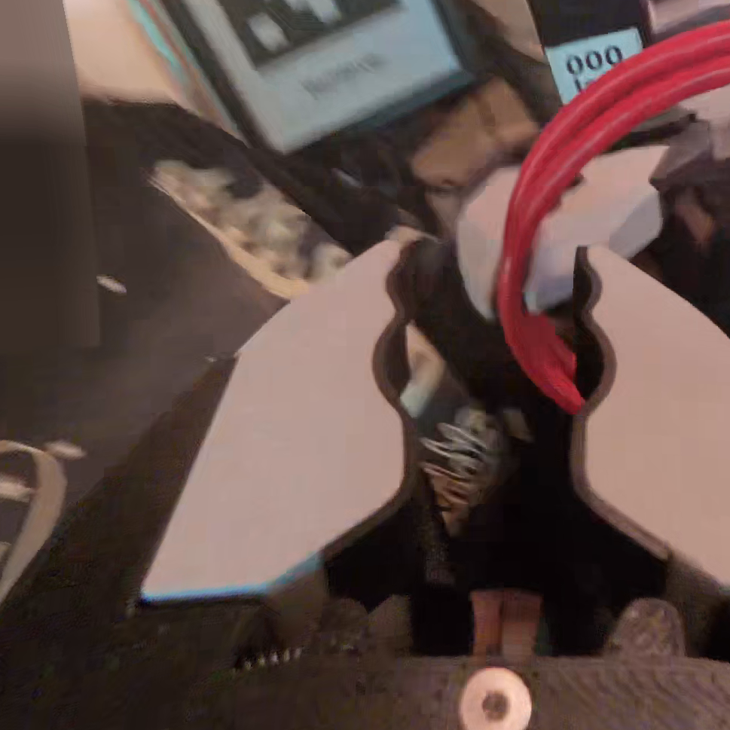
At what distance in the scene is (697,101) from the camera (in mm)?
513

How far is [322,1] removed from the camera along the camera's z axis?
523 millimetres

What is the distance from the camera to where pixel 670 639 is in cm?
5.7

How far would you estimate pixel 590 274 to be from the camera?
10.7 cm

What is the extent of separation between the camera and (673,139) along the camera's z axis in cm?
18.9

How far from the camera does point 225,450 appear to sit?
85 mm

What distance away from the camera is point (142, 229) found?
337 millimetres

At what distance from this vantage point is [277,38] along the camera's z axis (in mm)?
546

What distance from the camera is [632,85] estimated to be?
0.12 m
